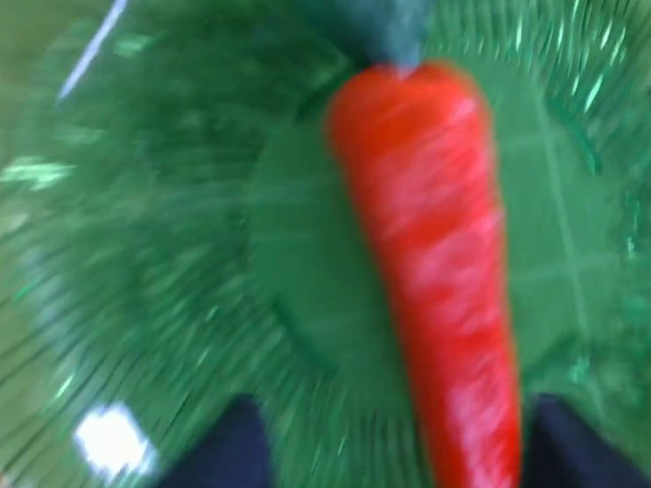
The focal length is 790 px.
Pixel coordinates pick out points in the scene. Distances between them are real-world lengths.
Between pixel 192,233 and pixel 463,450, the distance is 8.9 centimeters.
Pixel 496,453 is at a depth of 20.1 centimeters.
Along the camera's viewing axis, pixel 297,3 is 19.1 centimeters out.
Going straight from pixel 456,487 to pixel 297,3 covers 13.0 centimeters.
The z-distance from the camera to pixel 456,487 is 20.7 centimeters.
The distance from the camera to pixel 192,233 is 20.6 centimeters.
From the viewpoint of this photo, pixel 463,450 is 20.1 centimeters away.
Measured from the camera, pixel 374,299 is 21.4 centimeters away.
